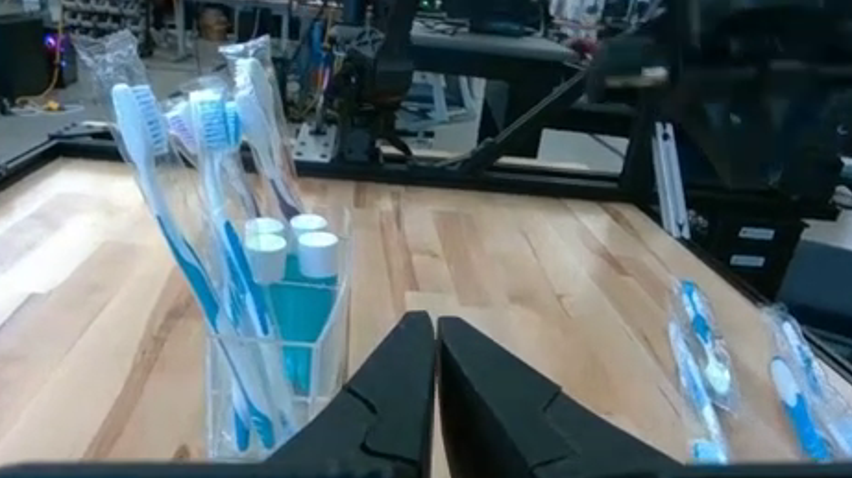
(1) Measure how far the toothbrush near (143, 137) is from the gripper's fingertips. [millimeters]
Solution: My estimate: 172 millimeters.
